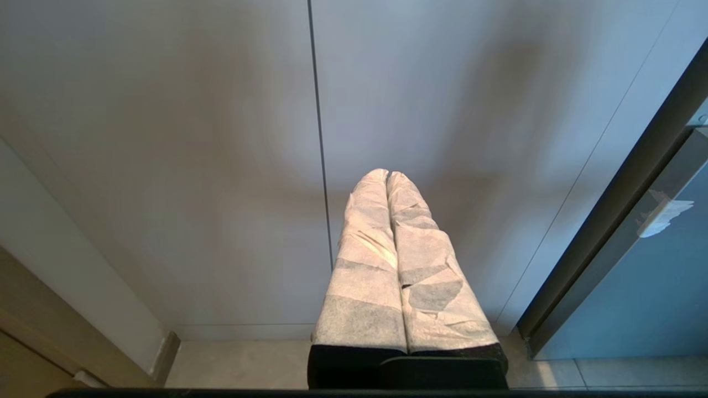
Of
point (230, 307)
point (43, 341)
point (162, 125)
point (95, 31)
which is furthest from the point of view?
point (230, 307)

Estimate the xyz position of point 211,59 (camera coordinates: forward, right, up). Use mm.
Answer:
(510, -198, 193)

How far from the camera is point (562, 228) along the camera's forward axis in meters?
0.790

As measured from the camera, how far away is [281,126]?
592mm

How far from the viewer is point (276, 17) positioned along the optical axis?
1.545 feet

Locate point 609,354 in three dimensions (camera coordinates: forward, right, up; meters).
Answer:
(1.102, 0.783, -0.477)

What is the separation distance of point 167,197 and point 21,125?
23.6cm

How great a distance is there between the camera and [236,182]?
679 millimetres

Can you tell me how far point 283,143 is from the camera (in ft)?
2.025

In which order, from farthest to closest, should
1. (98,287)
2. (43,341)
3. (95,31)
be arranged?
(98,287)
(43,341)
(95,31)

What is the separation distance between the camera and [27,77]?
1.710 ft

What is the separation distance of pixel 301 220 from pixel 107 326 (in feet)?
1.825

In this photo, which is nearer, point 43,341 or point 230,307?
point 43,341

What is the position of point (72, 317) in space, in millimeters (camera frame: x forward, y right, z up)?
(764, -590, -252)

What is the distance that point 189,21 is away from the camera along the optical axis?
472 mm

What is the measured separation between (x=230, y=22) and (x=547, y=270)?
878 mm

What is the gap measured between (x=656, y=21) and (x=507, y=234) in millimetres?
451

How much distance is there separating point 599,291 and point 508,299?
244mm

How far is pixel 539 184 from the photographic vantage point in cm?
69.5

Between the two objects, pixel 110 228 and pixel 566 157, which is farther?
pixel 110 228

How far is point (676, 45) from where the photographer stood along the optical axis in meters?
0.512

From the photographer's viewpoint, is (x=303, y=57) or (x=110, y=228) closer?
(x=303, y=57)

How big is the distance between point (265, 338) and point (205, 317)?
0.207 meters
